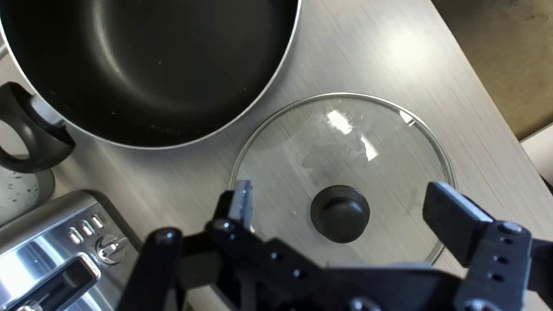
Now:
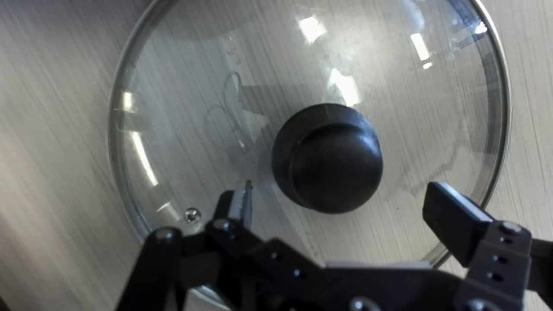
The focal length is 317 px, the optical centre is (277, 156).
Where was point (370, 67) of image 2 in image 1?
[362, 154]
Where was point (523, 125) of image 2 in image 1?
[472, 168]
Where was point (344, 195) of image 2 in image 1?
[348, 234]
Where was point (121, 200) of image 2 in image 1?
hidden
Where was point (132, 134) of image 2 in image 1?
hidden
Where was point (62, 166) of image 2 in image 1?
hidden
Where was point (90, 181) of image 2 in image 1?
hidden
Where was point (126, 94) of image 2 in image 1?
hidden
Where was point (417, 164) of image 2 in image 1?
[406, 202]
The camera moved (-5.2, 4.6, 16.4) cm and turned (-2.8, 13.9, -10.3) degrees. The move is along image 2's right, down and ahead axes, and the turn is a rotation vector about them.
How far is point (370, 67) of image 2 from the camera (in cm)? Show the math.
Same point in image 1: (362, 154)
Lens distortion: small
Without the rotation = (362, 154) rotated by (2.8, -13.9, 10.3) degrees = (284, 147)
Disparity in x = 284 - 370 = -86 px
Pixels from centre = 284 - 277 = 7 px
Depth = (focal length * move right - pixels from centre * move ahead) / disparity = (317 * (-5.2) - 7 * 16.4) / (-86) = (-1648.4 - 114.8) / (-86) = -1763.2 / (-86) = 20.5 cm
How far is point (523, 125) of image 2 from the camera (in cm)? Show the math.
Same point in image 1: (472, 168)
Lens distortion: small
Without the rotation = (472, 168) rotated by (2.8, -13.9, 10.3) degrees = (375, 177)
Disparity in x = 375 - 523 = -148 px
Pixels from centre = 375 - 277 = 98 px
Depth = (focal length * move right - pixels from centre * move ahead) / disparity = (317 * (-5.2) - 98 * 16.4) / (-148) = (-1648.4 - 1607.2) / (-148) = -3255.6 / (-148) = 22.0 cm
